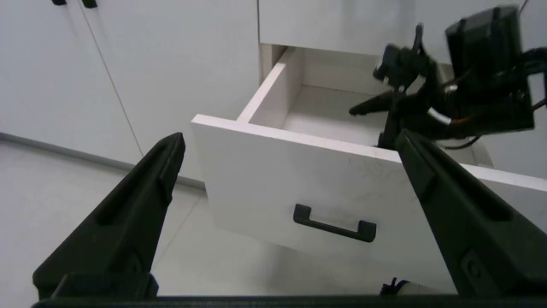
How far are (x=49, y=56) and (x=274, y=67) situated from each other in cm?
57.1

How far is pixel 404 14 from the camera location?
1.372 feet

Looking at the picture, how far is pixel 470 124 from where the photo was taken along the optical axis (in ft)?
0.90

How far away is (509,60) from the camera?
0.24 m

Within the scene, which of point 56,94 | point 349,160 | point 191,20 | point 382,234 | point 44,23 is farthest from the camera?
point 56,94

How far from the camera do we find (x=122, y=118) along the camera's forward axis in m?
0.73

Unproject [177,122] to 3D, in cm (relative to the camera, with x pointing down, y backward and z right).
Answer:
(-8.9, -68.8, -23.2)

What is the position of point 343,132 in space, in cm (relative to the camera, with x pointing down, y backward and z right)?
(-5.7, -59.4, 15.0)

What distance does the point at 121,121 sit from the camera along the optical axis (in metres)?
0.74

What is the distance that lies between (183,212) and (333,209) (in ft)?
1.98

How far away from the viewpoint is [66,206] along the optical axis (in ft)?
2.83

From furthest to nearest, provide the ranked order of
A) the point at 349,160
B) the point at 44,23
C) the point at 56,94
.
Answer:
the point at 56,94
the point at 44,23
the point at 349,160

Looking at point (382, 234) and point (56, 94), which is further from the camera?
point (56, 94)

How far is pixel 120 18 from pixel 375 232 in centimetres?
60.5

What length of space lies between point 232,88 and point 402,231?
0.41 meters

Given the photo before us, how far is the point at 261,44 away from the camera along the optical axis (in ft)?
1.69

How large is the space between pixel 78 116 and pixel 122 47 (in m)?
0.32

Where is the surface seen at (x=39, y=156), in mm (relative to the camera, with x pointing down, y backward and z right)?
(-12, -1020, -846)

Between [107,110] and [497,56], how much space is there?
0.80 m

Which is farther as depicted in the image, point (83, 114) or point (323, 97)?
point (83, 114)

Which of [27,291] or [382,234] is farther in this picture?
[27,291]

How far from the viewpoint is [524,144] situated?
48.7 cm

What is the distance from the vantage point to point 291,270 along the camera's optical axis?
28.56 inches
